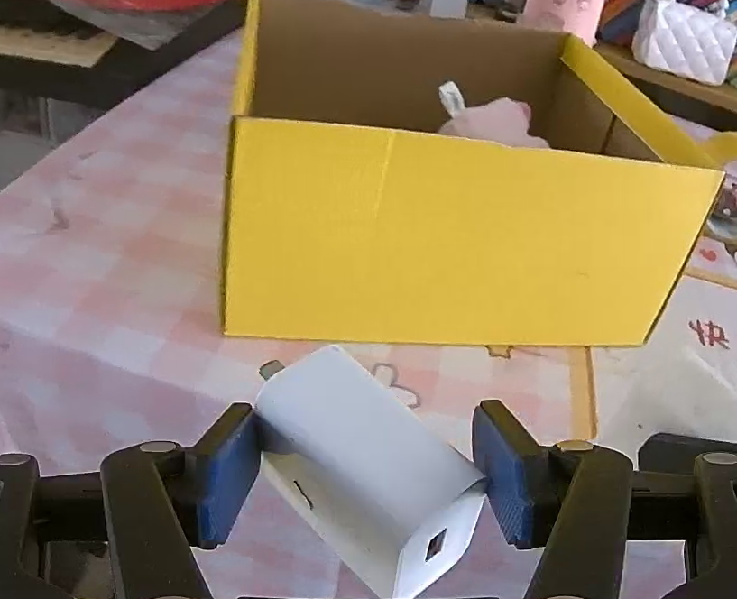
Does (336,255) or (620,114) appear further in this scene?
(620,114)

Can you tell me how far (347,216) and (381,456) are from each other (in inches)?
6.72

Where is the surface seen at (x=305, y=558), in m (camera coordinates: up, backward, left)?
(-0.139, -0.341, 0.034)

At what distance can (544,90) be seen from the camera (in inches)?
18.89

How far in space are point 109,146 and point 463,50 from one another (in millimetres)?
264

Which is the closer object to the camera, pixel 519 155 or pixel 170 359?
pixel 519 155

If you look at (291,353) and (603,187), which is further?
(291,353)

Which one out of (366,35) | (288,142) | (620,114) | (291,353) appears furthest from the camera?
(366,35)

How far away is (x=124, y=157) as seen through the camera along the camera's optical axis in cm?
44.4

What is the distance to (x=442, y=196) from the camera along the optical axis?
0.943 ft

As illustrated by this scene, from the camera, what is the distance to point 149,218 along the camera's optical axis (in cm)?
39.2

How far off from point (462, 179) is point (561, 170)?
0.149 ft

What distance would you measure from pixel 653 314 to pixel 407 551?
11.10 inches

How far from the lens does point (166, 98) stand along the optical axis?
1.721 ft

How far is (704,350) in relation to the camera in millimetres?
381

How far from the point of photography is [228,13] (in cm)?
65.4

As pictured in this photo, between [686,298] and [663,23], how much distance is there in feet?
1.43

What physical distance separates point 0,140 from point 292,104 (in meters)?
0.86

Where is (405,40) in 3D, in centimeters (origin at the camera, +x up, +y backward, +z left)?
(18.1, -44.7, -2.6)

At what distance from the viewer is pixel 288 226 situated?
289 millimetres

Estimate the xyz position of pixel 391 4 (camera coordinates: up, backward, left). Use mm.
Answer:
(403, -858, -31)

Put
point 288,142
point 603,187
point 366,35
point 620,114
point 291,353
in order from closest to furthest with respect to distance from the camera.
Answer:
point 288,142 → point 603,187 → point 291,353 → point 620,114 → point 366,35

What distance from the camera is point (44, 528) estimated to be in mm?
86
